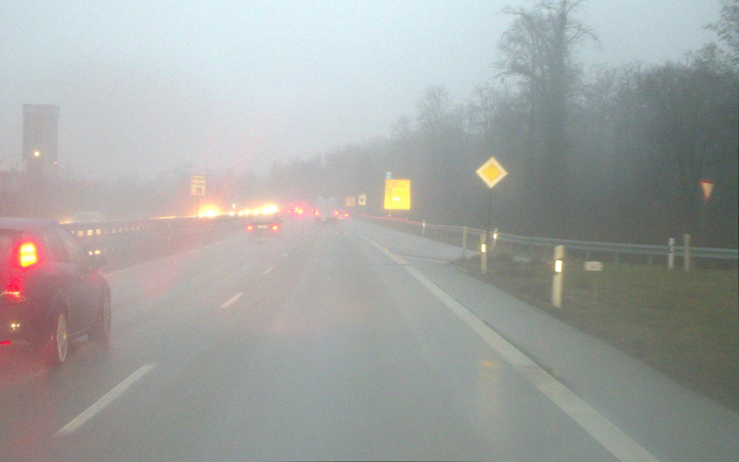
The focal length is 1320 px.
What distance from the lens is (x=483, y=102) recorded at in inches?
1300

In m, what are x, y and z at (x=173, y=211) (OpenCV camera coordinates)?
(-9.88, -0.76, 67.20)

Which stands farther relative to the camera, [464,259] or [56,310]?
[464,259]

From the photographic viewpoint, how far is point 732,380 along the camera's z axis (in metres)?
12.3

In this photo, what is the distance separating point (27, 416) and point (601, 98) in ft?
79.3

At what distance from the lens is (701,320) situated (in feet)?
65.3

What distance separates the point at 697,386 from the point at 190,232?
187 feet

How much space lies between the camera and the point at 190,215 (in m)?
67.3

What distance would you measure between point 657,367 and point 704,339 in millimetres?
3030

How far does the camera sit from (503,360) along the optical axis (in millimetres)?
33148

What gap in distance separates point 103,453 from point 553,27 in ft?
85.0

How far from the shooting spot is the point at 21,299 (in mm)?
10685

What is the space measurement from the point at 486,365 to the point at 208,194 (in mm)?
36404

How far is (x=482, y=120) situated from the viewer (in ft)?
108

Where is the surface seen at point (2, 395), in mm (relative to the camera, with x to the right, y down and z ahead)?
(-2922, 1346, 10574)

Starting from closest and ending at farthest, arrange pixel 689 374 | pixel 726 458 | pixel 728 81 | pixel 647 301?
pixel 726 458 < pixel 728 81 < pixel 689 374 < pixel 647 301

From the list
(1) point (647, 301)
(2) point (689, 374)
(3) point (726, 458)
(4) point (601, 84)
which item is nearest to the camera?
(3) point (726, 458)

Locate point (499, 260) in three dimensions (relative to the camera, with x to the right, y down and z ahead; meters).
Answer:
(3.32, 0.85, 33.12)

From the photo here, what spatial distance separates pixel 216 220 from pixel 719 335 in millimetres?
52115

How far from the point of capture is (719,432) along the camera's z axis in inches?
370

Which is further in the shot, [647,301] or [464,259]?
[464,259]

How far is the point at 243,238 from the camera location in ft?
222

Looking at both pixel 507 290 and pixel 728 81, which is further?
pixel 507 290
